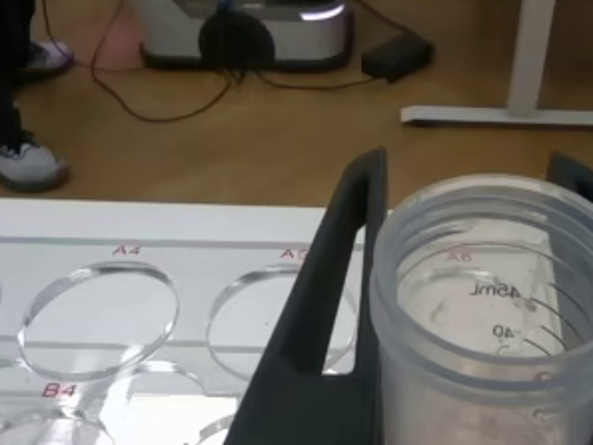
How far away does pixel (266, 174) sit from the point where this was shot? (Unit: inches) 57.9 in
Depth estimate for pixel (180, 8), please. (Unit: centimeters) 176.1 cm
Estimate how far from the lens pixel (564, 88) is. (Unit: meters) 1.683 m
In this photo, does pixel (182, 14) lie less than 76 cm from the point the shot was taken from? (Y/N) N
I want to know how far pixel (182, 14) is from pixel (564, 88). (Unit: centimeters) 105.1 cm
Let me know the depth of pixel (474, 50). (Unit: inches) 73.6 in
